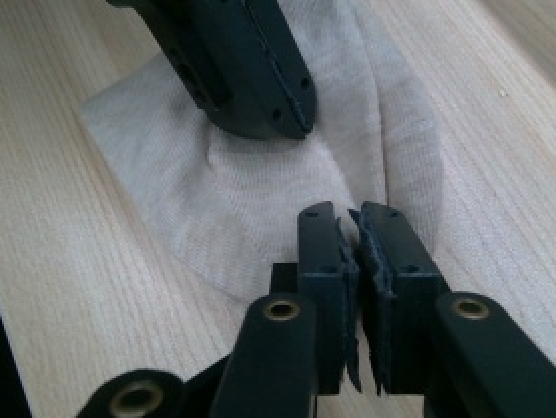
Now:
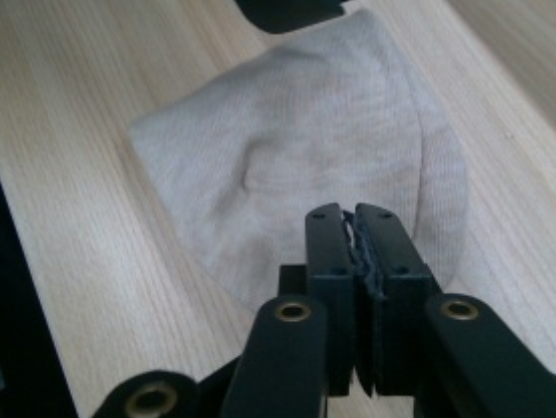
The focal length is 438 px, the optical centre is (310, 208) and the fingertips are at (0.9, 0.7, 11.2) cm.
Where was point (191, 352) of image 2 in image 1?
[152, 334]
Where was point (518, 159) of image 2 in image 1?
[514, 120]
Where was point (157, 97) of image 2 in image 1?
[119, 62]
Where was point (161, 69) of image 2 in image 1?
[124, 34]
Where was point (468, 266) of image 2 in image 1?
[458, 237]
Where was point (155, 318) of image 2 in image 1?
[113, 298]
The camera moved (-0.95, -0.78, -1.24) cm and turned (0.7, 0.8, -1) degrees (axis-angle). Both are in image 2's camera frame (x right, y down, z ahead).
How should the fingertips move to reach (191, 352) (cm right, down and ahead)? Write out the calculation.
Same point in image 1: (152, 334)
Lens distortion: small
Corrected for the turn = (152, 334) rotated by (-0.7, -0.8, 1) degrees = (142, 338)
Parallax in x = 142 - 191 = -49 px
Pixels from centre = 142 - 310 = -168 px
Depth = (focal length * move right - pixels from centre * move ahead) / parallax = (438 * (-0.95) - (-168) * (-1.24)) / (-49) = (-416.1 - 208.32) / (-49) = -624.42 / (-49) = 12.7 cm
Right of the camera = (x - centre x) * depth / focal length = (191 - 310) * 12.7 / 438 = -3.5 cm
Down from the camera = (y - centre y) * depth / focal length = (352 - 208) * 12.7 / 438 = 4.2 cm
From the fingertips = (right, down, depth) - fingertips = (-3.5, 4.2, 12.7) - (0.9, 0.7, 11.2) = (-4.4, 3.5, 1.5) cm
If I closed now, would that point be between the fingertips? no
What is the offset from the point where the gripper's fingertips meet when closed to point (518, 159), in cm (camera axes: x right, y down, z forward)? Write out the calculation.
Same point in image 1: (514, 120)
Lens distortion: small
Corrected for the turn = (514, 120) rotated by (-0.7, -0.8, 1) degrees = (508, 130)
Parallax in y = 130 - 159 = -29 px
Pixels from centre = 130 - 208 = -78 px
Depth = (focal length * move down - pixels from centre * move ahead) / parallax = (438 * (-0.78) - (-78) * (-1.24)) / (-29) = (-341.64 - 96.72) / (-29) = -438.36 / (-29) = 15.1 cm
Right of the camera = (x - centre x) * depth / focal length = (518 - 310) * 15.1 / 438 = 7.2 cm
Down from the camera = (y - centre y) * depth / focal length = (159 - 208) * 15.1 / 438 = -1.7 cm
From the fingertips = (right, down, depth) - fingertips = (7.2, -1.7, 15.1) - (0.9, 0.7, 11.2) = (6.3, -2.4, 3.9) cm
If I closed now, would that point be between the fingertips? no
